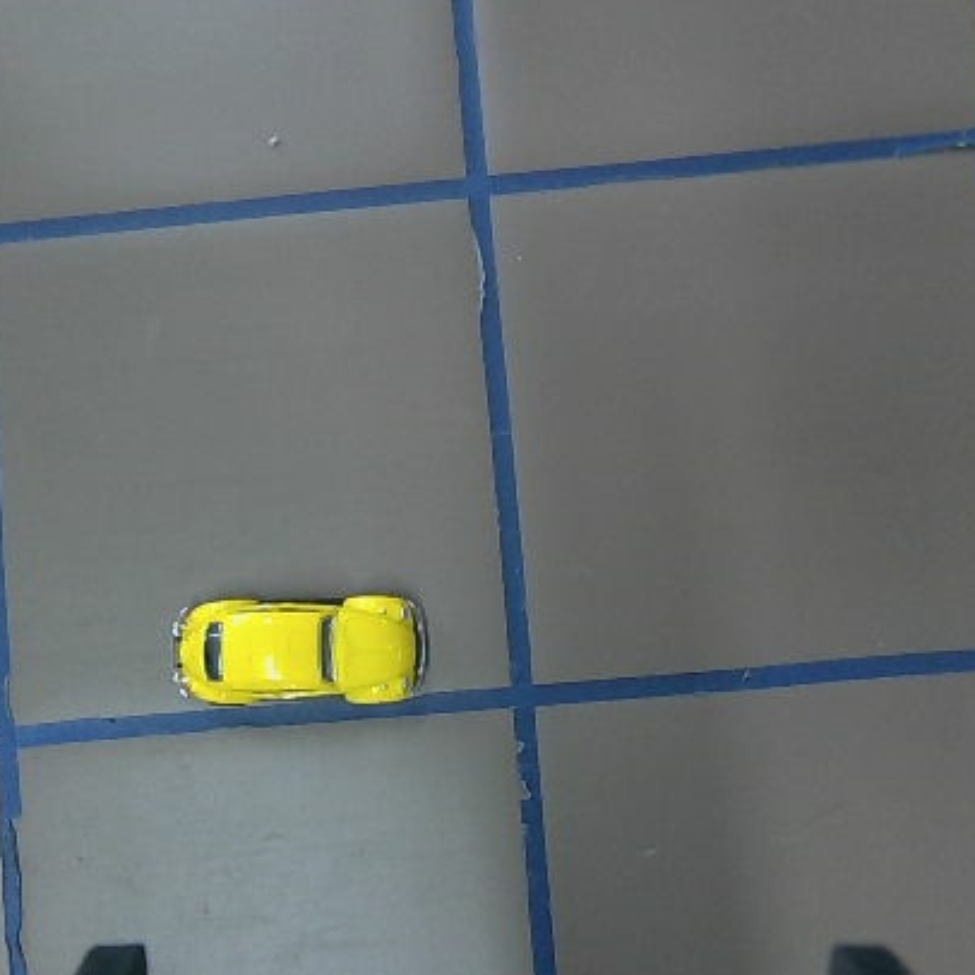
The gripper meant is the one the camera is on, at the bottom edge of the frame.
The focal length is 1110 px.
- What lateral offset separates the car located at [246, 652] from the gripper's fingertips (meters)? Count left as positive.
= +0.078
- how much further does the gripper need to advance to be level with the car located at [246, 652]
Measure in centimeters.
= 31.6
